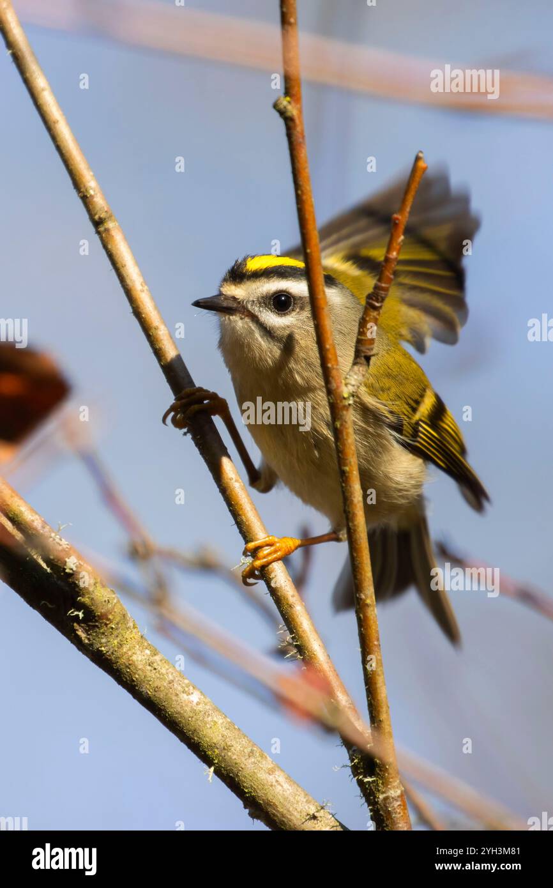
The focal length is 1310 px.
What's the distance to the small bird seen at 384,394 from the camera position? In inches, please. Roughly is fine.

10 in.

What's the distance to the spot at 212,744 from the camera position? In inches, please. Roughly is fine.

6 in.

What's the distance to the spot at 110,637 from the camera position? In inches, please. Roughly is fine.

6 in.

What's the distance to the spot at 428,265 from the camera position? In inches, please. Roughly is fine.

11 in.

What's the distance to the spot at 454,209 from the camera position? In inches, please. Roughly is fine.

10 in.

Estimate the real-world distance between the spot at 428,265 and the spot at 110,637. In inches, please. Roughly is fine.

6 in.

